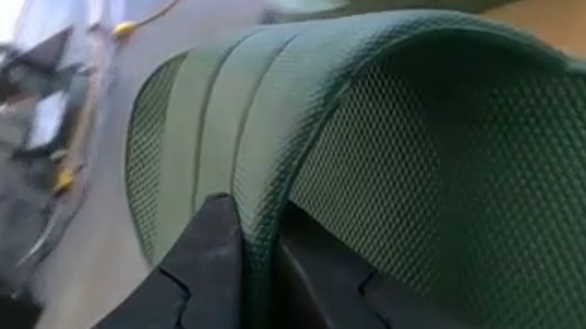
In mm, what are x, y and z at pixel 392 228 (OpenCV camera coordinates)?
(23, 15, 149)

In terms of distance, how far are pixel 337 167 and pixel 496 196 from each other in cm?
3.6

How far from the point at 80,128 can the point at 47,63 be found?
837 mm

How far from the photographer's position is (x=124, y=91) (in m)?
2.968

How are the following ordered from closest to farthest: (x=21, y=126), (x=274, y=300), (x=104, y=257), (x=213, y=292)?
(x=213, y=292), (x=274, y=300), (x=104, y=257), (x=21, y=126)

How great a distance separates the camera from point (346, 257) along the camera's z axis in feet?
0.268

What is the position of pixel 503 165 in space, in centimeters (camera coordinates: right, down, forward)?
(4.5, 0.0, 14.0)

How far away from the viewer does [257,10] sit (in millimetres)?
2402

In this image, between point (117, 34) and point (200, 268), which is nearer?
point (200, 268)

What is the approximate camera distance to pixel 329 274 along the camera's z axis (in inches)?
3.00

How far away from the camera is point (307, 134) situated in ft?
0.298

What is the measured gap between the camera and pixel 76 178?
295.8 cm

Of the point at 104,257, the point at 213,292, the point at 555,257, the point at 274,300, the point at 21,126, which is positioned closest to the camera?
the point at 213,292

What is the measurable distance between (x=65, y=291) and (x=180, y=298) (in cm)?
278.3

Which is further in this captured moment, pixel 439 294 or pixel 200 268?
pixel 439 294

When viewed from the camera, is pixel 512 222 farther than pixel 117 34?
No

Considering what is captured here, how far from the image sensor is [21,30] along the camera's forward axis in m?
4.281

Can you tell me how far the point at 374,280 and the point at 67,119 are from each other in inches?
133.80

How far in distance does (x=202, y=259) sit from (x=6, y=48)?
3741mm

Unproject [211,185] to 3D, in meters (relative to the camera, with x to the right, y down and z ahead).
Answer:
(-0.016, 0.004, 0.114)

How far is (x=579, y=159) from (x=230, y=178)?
7.4 cm

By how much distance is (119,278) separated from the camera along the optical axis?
7.669 ft

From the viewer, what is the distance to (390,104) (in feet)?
0.472
